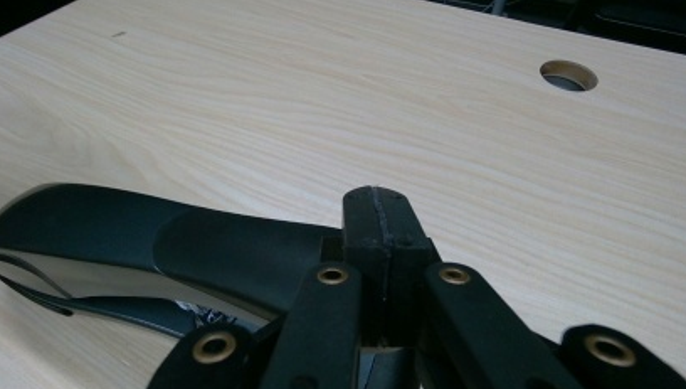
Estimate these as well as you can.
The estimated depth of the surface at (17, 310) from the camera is 0.206 meters.
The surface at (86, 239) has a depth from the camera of 0.142 meters.
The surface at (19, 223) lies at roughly 0.158 meters from the camera.
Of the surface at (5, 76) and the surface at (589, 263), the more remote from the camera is the surface at (5, 76).
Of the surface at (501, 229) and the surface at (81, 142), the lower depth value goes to the surface at (501, 229).
